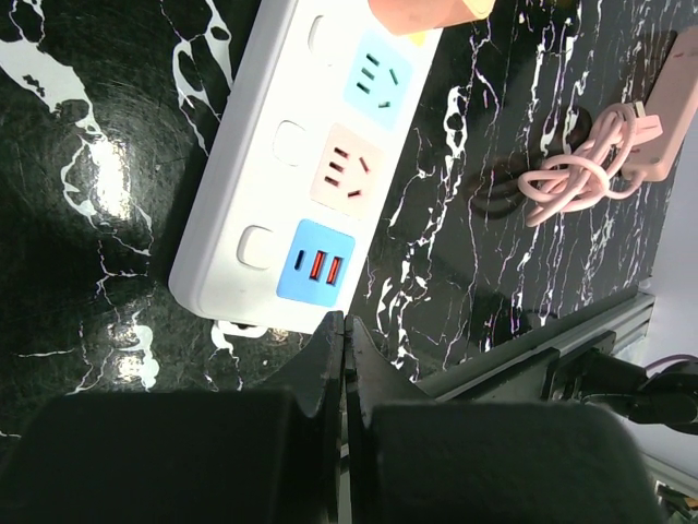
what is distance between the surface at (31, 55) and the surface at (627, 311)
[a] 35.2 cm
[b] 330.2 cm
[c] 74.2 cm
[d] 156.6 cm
c
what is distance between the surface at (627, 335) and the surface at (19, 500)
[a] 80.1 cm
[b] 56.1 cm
a
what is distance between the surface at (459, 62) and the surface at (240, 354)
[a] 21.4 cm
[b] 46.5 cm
a
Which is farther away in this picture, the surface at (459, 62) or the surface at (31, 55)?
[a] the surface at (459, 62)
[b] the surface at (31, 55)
a
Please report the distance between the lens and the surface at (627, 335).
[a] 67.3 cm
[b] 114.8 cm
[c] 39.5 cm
a
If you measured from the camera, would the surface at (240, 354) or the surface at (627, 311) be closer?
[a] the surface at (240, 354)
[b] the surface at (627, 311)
a
